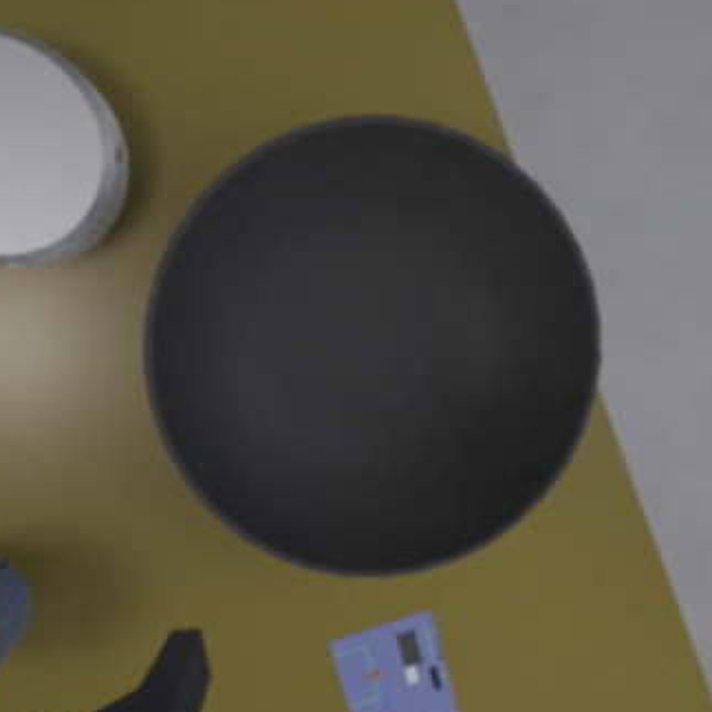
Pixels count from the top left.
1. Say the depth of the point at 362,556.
30.8 centimeters
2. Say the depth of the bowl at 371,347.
34.1 centimeters
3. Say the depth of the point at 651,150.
126.7 centimeters
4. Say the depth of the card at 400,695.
36.4 centimeters
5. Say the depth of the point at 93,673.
34.4 centimeters
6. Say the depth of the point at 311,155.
29.6 centimeters
